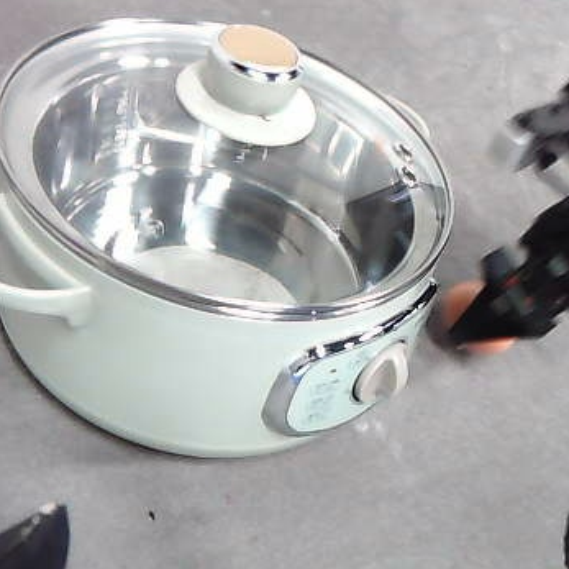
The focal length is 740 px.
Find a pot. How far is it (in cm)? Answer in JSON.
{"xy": [163, 366], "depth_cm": 35.0}
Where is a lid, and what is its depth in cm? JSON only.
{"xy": [115, 163], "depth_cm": 45.0}
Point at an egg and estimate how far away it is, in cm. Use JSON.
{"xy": [456, 304], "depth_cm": 53.0}
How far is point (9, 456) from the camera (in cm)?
40.1
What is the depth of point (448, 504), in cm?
46.2
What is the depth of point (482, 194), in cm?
68.8
